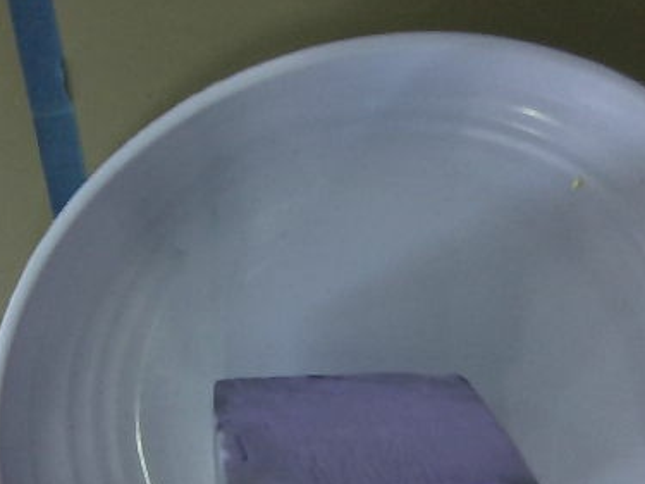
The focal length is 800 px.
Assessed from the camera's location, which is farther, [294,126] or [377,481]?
[294,126]

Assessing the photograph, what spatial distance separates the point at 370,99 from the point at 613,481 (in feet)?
0.41

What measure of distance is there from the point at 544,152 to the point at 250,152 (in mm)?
68

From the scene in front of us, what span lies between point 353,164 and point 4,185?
0.09m

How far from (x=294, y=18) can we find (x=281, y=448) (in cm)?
9.8

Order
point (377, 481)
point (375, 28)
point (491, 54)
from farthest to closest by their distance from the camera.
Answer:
1. point (375, 28)
2. point (491, 54)
3. point (377, 481)

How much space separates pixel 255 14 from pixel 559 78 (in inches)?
2.75

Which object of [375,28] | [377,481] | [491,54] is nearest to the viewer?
[377,481]

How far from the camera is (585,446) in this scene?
8.35 inches

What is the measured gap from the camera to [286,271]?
195 mm

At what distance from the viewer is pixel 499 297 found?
0.20 m

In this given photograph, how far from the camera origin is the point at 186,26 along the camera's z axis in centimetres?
18.6

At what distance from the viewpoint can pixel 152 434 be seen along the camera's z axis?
0.665 ft

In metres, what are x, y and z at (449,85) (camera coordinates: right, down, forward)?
(0.028, -0.034, 0.175)

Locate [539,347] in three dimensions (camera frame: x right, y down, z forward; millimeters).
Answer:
(56, 27, 205)

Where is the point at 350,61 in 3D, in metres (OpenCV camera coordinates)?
(0.006, -0.037, 0.165)

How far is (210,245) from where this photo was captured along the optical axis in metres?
0.19

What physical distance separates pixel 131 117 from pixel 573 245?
0.11m

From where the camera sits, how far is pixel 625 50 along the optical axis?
7.55 inches

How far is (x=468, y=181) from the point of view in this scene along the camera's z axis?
192mm

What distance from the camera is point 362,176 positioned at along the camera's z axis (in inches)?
7.46

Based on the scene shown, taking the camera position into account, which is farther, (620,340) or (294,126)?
(620,340)
